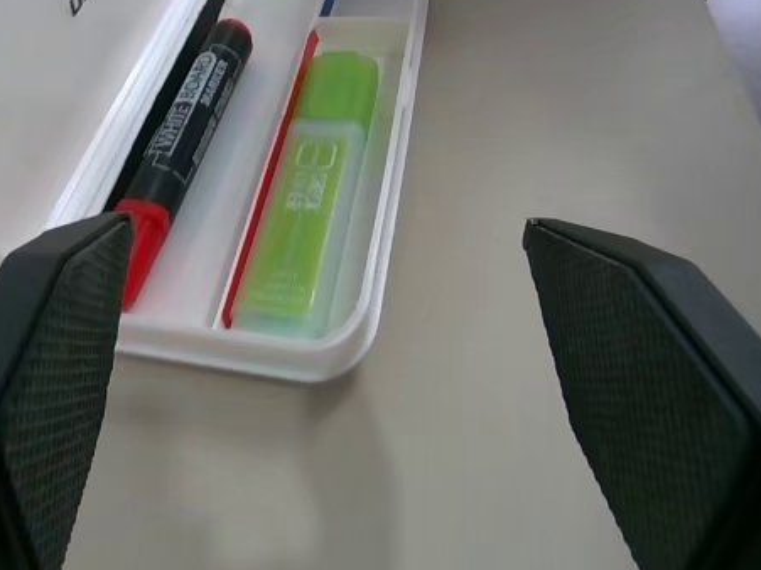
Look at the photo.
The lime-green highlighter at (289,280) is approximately 2 centimeters in width.
